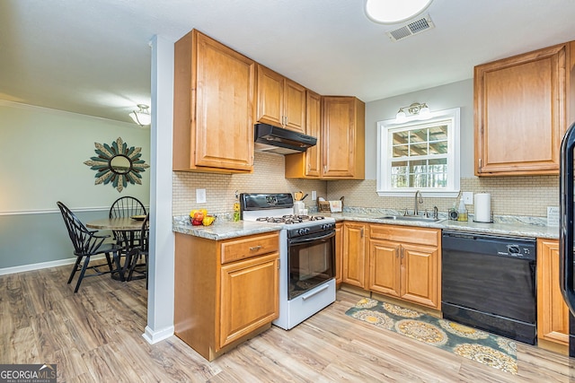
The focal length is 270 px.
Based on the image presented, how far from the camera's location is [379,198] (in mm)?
3393

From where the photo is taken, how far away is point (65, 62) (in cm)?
248

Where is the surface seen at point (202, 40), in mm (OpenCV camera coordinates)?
(-627, -1115, 2000)

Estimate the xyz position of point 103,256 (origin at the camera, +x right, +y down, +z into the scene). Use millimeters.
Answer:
(-3057, 1091, 4504)

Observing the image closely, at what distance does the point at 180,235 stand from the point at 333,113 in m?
2.27

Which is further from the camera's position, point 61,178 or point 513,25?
point 61,178

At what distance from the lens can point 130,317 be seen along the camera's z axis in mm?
2422

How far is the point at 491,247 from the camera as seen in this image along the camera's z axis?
2096mm

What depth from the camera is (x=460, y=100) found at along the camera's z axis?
2812mm

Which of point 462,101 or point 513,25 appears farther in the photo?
point 462,101

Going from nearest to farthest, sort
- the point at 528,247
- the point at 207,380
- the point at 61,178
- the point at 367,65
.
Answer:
the point at 207,380 → the point at 528,247 → the point at 367,65 → the point at 61,178

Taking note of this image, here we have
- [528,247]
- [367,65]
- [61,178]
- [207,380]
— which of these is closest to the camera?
[207,380]

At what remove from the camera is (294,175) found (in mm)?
3193

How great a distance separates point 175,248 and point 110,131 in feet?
11.3

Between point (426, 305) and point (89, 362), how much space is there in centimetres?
265

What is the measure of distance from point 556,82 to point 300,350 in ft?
9.34

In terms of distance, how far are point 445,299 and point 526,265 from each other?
65 centimetres

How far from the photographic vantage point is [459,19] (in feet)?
5.93

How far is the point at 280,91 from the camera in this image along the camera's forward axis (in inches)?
106

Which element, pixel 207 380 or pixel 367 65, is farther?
pixel 367 65

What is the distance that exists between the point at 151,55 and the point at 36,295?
2.80 m

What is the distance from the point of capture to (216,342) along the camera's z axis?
178 cm

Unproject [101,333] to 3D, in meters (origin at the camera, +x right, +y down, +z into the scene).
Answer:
(-1.47, 1.12, 2.14)
